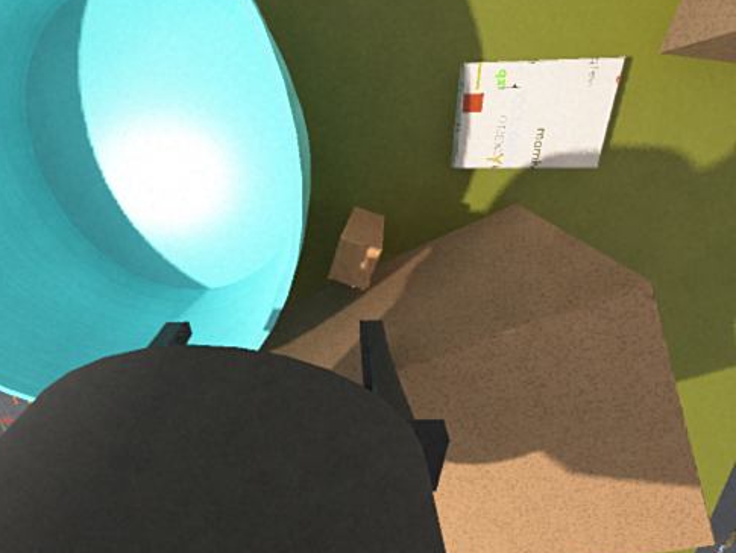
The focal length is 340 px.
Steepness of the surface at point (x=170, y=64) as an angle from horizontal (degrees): 0 degrees
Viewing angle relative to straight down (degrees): 23 degrees
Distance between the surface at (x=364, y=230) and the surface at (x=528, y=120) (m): 0.094 m
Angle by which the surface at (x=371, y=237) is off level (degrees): 90 degrees
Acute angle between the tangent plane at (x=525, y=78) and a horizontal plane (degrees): 0 degrees
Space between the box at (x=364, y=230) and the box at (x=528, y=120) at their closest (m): 0.045 m
